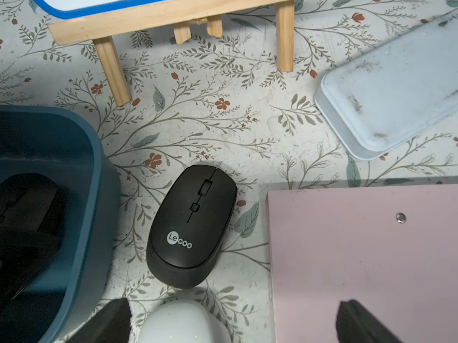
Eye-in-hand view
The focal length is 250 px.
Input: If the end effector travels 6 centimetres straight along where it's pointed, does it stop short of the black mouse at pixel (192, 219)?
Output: Yep.
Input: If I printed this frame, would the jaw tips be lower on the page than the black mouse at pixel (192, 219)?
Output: Yep.
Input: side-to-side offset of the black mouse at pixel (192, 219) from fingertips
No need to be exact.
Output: Roughly 0.04 metres left.
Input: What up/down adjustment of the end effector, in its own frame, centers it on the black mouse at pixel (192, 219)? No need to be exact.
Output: Move the gripper 0.03 metres down.
